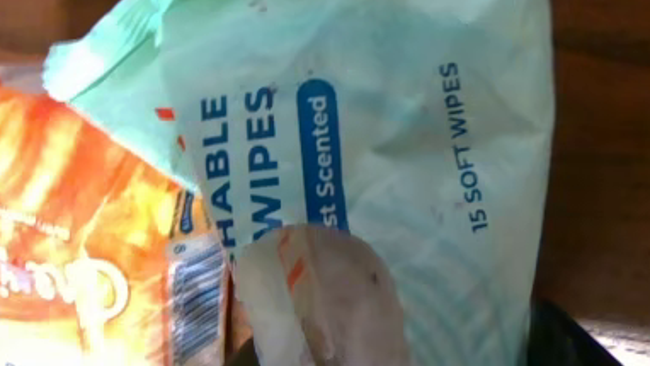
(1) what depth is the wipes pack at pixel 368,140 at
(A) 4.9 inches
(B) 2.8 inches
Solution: (B) 2.8 inches
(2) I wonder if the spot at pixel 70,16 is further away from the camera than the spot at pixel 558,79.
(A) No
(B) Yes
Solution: (B) Yes
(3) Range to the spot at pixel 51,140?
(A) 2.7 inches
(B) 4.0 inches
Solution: (B) 4.0 inches
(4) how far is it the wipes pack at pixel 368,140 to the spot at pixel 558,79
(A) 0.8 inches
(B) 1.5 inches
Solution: (B) 1.5 inches
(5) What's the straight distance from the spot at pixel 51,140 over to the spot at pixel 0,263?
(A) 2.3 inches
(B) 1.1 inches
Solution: (B) 1.1 inches
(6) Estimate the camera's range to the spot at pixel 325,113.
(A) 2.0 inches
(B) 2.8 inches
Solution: (B) 2.8 inches
